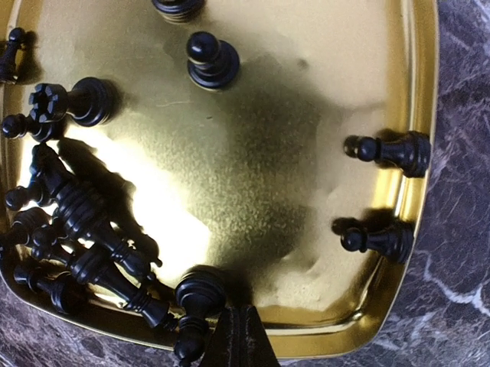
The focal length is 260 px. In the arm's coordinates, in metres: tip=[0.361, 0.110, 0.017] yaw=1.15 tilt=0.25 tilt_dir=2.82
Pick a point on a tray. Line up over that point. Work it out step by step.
Tray: pixel (242, 175)
Spot straight below the gripper: (239, 308)
Offset right in the image: about 0.001 m
Offset up in the image: about 0.055 m
Image right, in the arm's axes = (cos(yaw), sin(yaw)) = (cos(1.15), sin(1.15)) = (0.408, 0.913)
Image up, in the arm's axes = (-sin(yaw), cos(yaw)) = (-0.913, 0.408)
Move = offset right * image right + offset up * image up = 0.001 * (0.408, 0.913) + 0.055 * (-0.913, 0.408) = (-0.050, 0.023) m
New position = tip + move = (0.361, 0.110) + (-0.050, 0.023) = (0.311, 0.133) m
Length of the move = sqrt((-0.050)^2 + 0.023^2) = 0.055 m
Lined up before the move (within 0.02 m)? 0.055 >= 0.02, so no
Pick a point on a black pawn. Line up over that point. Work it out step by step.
Black pawn: pixel (213, 64)
Spot straight below the gripper: (239, 308)
Offset right in the image: about -0.007 m
Offset up in the image: about 0.089 m
Image right, in the arm's axes = (cos(yaw), sin(yaw)) = (cos(1.15), sin(1.15)) = (0.408, 0.913)
Image up, in the arm's axes = (-sin(yaw), cos(yaw)) = (-0.913, 0.408)
Move = offset right * image right + offset up * image up = -0.007 * (0.408, 0.913) + 0.089 * (-0.913, 0.408) = (-0.084, 0.030) m
New position = tip + move = (0.361, 0.110) + (-0.084, 0.030) = (0.277, 0.140) m
Length of the move = sqrt((-0.084)^2 + 0.030^2) = 0.089 m
Lined up before the move (within 0.02 m)? 0.089 >= 0.02, so no
